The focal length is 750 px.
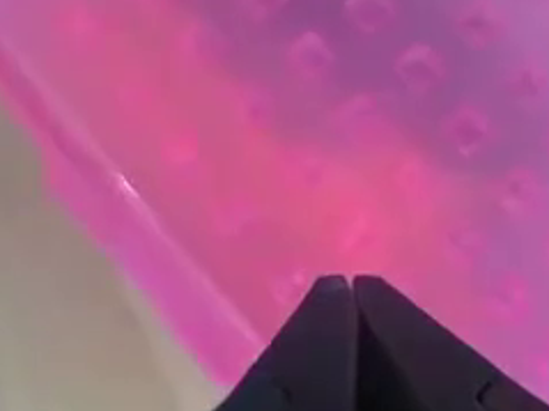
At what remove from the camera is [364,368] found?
84mm

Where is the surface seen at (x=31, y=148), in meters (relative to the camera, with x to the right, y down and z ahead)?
(-0.073, -0.017, 0.220)

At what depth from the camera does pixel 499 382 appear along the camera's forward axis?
7.5 centimetres

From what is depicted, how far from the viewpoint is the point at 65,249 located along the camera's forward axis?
22.2 centimetres

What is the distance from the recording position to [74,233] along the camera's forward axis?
222 mm

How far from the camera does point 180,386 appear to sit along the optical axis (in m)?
0.226

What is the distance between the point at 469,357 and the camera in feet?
0.265

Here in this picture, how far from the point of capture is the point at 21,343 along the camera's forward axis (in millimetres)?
221

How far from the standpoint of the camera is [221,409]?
6.8 centimetres

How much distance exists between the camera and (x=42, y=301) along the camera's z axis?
0.221m
